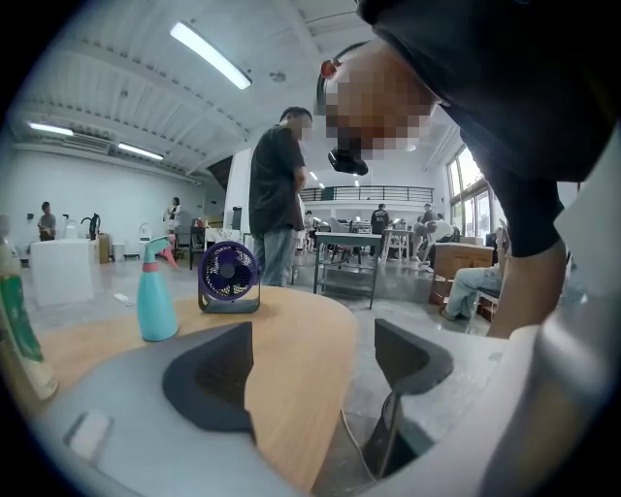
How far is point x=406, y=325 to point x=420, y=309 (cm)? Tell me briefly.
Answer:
Taking depth into account, point x=406, y=325 and point x=420, y=309 are 51.7 cm apart.
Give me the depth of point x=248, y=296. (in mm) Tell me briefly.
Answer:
Looking through the camera, point x=248, y=296 is about 464 mm away.
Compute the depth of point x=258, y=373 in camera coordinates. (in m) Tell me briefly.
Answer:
The depth of point x=258, y=373 is 0.177 m.
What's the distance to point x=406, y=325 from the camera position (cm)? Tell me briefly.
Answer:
In camera coordinates, point x=406, y=325 has a depth of 107.5 cm.
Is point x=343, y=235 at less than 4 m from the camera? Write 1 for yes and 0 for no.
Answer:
1
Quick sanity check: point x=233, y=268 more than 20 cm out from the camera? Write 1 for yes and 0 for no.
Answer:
1
